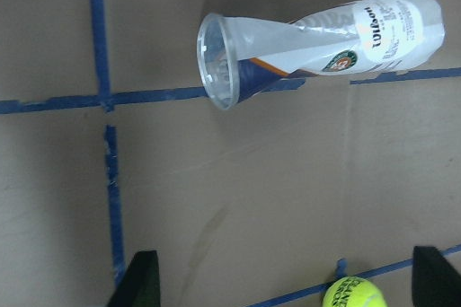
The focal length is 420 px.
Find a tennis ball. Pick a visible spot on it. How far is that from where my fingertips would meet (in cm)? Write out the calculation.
Where the fingertips would meet: at (281, 260), depth ≈ 16.0 cm
Tennis ball: at (353, 302), depth ≈ 43.0 cm
Forward = object depth - fingertip depth = 43.0 - 16.0 = 27.0 cm
Right of the fingertips ≈ 9.4 cm
Down from the fingertips ≈ 14.2 cm
Straight-line distance = √(forward² + right² + down²) = √(27.0² + 9.4² + 14.2²) = 31.9 cm
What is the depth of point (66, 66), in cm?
32.3
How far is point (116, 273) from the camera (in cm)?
37.7
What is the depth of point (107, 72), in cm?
33.6
